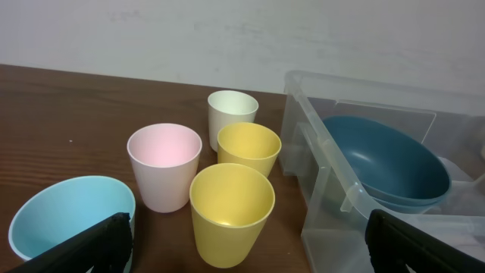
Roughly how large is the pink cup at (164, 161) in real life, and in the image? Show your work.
Real size ≈ 10.0 cm
Opposite edges: (164, 123), (164, 211)
Size in pixels = 211 - 123 = 88 px
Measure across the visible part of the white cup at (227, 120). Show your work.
Real size ≈ 6.7 cm
Opposite edges: (208, 121), (253, 119)
Size in pixels = √((253 - 208)² + (121 - 119)²) = 45 px
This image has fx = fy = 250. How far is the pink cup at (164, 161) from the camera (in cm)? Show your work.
Depth = focal length × real size / size in pixels = 250 × 10.0 / 88 = 28.4 cm
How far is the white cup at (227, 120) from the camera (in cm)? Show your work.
Depth = focal length × real size / size in pixels = 250 × 6.7 / 45 = 37.2 cm
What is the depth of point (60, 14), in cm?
48.8
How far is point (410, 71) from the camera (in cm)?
62.1
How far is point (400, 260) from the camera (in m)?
0.076
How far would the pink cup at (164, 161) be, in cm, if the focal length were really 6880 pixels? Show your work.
Depth = focal length × real size / size in pixels = 6880 × 10.0 / 88 = 781.8 cm
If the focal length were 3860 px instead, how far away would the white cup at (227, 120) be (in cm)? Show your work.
Depth = focal length × real size / size in pixels = 3860 × 6.7 / 45 = 574.7 cm
